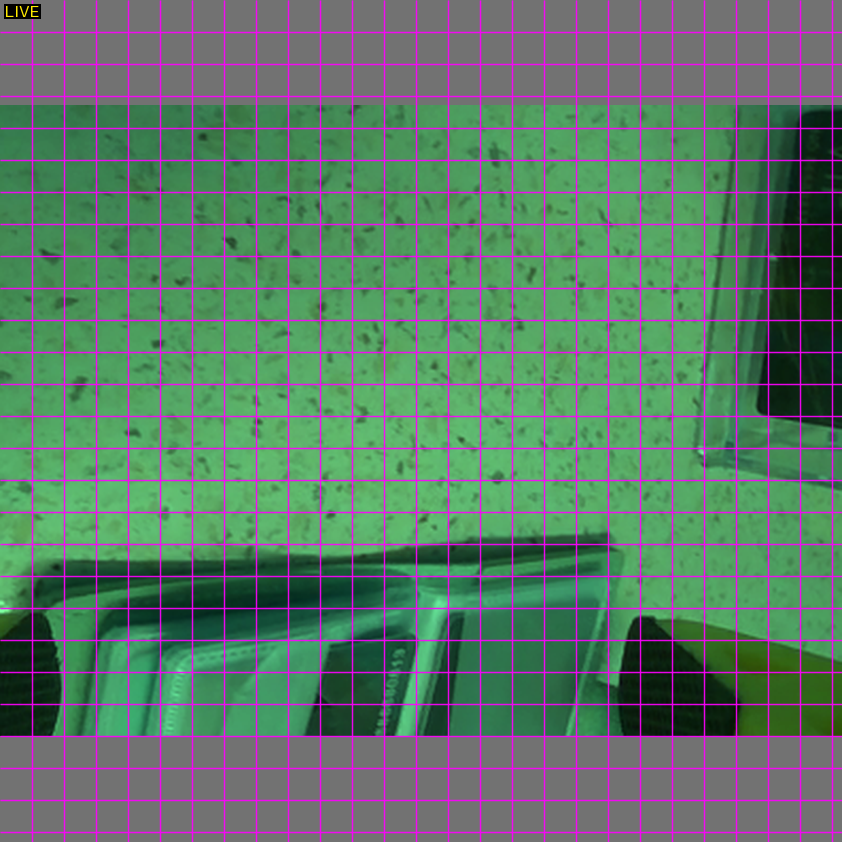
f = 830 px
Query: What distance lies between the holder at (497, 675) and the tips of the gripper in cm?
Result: 11.8 cm
